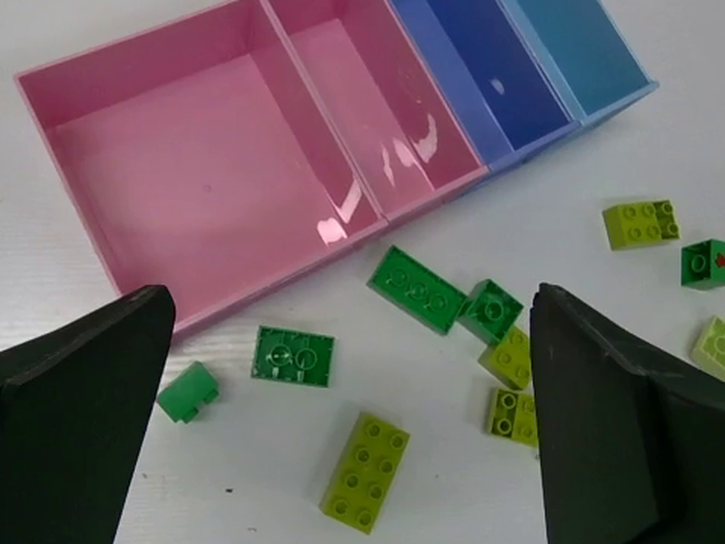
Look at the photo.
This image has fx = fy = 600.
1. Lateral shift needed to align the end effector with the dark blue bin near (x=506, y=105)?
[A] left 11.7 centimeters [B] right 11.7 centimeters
B
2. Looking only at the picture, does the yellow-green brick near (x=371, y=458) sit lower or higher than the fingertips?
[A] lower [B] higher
A
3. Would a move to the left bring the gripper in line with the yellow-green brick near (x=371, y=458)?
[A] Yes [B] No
B
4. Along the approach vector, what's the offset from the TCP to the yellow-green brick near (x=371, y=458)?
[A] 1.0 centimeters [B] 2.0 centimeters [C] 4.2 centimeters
C
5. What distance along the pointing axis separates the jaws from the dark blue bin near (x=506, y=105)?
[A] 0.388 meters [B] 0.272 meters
B
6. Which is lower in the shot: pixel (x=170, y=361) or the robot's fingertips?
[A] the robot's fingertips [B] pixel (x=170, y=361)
B
